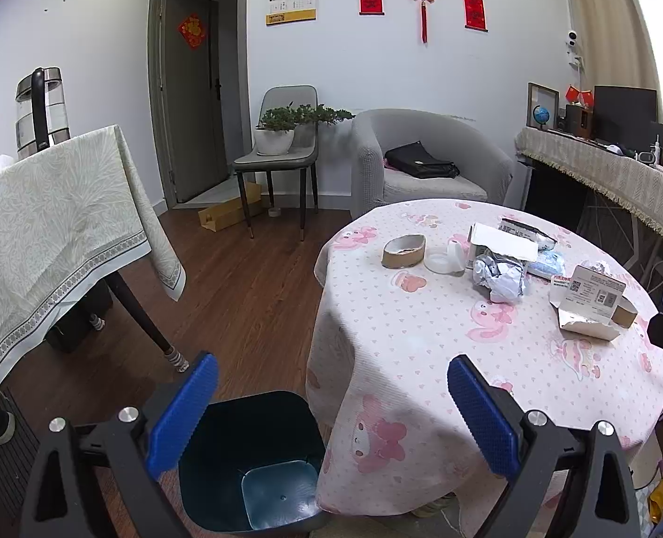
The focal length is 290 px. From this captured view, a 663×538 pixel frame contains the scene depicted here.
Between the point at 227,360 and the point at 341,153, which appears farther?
the point at 341,153

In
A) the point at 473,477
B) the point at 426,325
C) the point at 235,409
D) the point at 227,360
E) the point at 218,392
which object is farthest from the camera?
the point at 227,360

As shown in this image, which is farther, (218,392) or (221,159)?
(221,159)

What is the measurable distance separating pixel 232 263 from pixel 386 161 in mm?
944

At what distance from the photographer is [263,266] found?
50.67 inches

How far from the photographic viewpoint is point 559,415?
0.442ft

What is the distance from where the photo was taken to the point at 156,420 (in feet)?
0.202

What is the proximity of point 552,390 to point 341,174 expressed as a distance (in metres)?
1.746

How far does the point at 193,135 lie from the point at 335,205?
150.4 cm

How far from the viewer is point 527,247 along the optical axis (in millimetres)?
240

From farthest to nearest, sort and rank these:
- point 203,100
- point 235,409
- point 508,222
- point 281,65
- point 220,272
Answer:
point 203,100
point 281,65
point 220,272
point 235,409
point 508,222

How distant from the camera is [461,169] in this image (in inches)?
50.64

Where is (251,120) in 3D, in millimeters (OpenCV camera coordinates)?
(-517, -967, 1651)

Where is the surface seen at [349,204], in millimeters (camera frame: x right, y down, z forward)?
(118, -420, 1832)

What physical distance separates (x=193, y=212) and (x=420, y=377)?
7.159 ft

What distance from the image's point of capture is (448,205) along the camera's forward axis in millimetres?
472

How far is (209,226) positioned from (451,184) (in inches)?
54.71

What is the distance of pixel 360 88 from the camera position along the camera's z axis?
144.7 cm

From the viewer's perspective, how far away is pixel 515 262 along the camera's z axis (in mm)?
239

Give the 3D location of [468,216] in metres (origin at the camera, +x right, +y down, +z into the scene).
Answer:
(0.223, -0.087, 0.431)

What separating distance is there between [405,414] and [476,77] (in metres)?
1.834

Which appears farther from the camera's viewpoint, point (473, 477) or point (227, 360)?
point (227, 360)

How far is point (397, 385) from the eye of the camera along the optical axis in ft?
0.582
